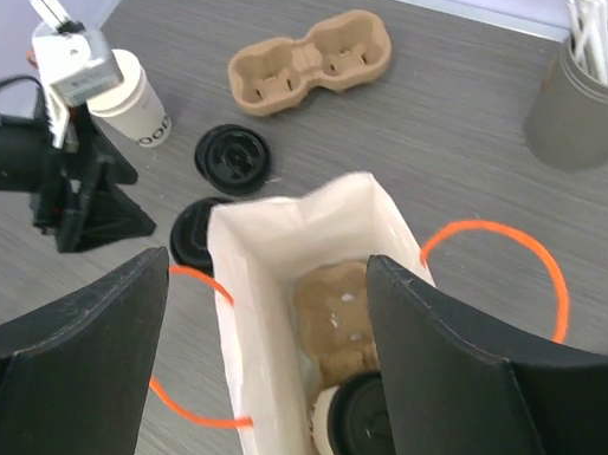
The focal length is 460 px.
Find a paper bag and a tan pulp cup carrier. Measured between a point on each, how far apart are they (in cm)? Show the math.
Paper bag: at (265, 241), depth ~ 37.1 cm
Tan pulp cup carrier: at (341, 54), depth ~ 64.1 cm
Gap in the image plane ~ 26.1 cm
Depth gap = 64.1 - 37.1 = 27.0 cm
Straight-line distance = sqrt(gap in the image plane**2 + depth gap**2) = sqrt(26.1**2 + 27.0**2) = 37.6 cm
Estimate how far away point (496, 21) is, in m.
0.628
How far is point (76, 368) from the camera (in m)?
0.081
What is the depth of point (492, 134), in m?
0.572
